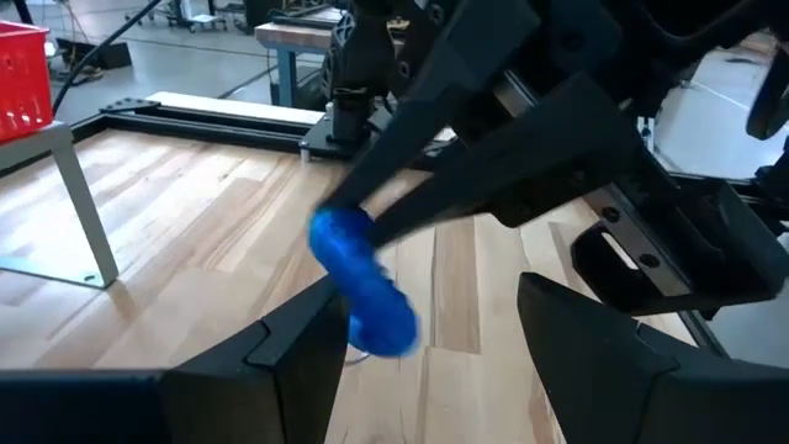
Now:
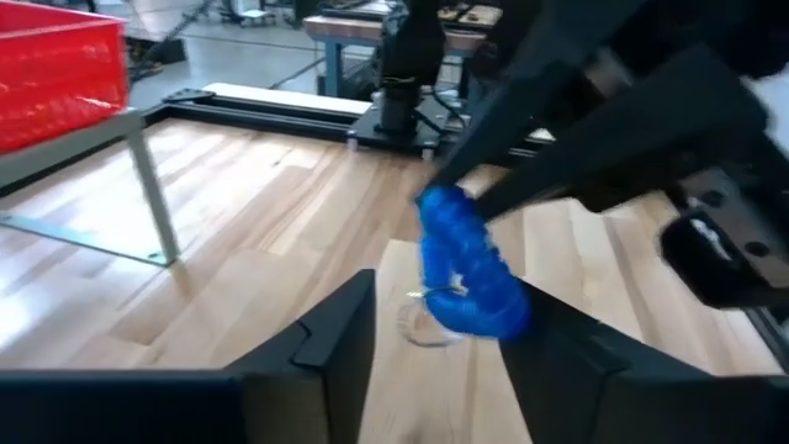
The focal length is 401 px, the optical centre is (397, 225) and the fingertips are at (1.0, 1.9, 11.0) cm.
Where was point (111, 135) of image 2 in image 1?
[35, 151]
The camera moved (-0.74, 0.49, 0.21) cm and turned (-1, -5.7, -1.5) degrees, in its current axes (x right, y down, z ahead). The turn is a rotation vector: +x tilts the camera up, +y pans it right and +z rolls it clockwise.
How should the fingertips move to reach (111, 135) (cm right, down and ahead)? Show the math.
In image 1: (35, 151)
Lens distortion: small
With the camera's turn undone = (35, 151) rotated by (1, 5.7, 1.5) degrees = (103, 142)
Parallax in x = 103 - 111 = -8 px, too small to triangulate
Depth by eye ≈ 26.7 cm
Right of the camera ≈ -19.3 cm
Down from the camera ≈ -6.1 cm
Offset = (right, down, depth) - fingertips = (-19.3, -6.1, 26.7) - (1.0, 1.9, 11.0) = (-20.3, -8.0, 15.7) cm
If I closed now, would that point be between the fingertips? no
